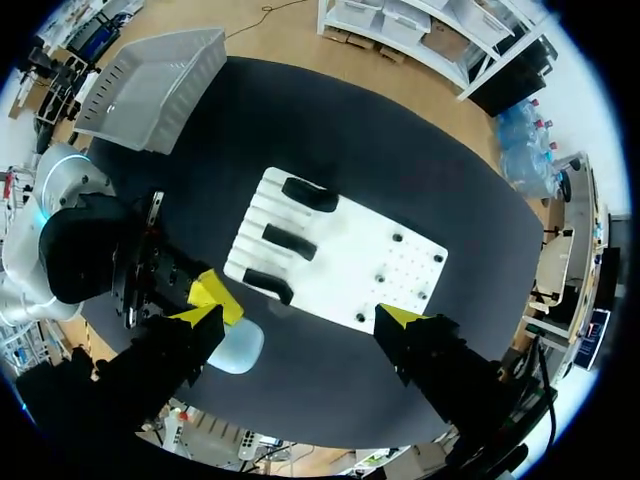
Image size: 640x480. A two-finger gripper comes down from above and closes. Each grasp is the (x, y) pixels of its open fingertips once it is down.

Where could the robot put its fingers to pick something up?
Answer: [[301, 215], [316, 180]]

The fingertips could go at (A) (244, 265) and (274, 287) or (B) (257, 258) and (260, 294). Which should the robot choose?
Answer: B

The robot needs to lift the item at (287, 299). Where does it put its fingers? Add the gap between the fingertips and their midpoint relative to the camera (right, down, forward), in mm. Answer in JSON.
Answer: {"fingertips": [[263, 295], [276, 267]], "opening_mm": 42, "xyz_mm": [-47, 61, 260]}

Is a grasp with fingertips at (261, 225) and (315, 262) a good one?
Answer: Yes

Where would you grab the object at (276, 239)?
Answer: [[283, 256], [296, 225]]

